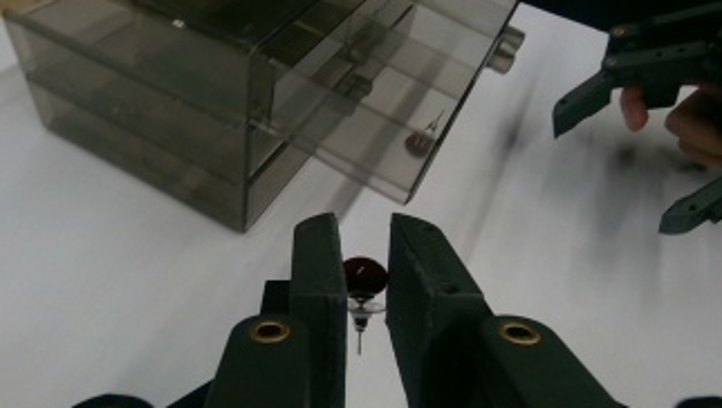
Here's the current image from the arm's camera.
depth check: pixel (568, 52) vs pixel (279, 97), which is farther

Between pixel (568, 52) and pixel (279, 97), the greater distance from the camera belongs to pixel (568, 52).

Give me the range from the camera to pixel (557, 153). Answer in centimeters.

Seen from the camera, pixel (557, 153) lies at a depth of 34.7 cm.

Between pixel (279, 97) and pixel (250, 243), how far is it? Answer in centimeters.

The 3D distance between pixel (250, 243) and pixel (279, 97) comes to 9.0 cm.

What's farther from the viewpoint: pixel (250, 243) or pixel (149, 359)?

Of pixel (250, 243) and pixel (149, 359), the one farther from the camera is pixel (250, 243).

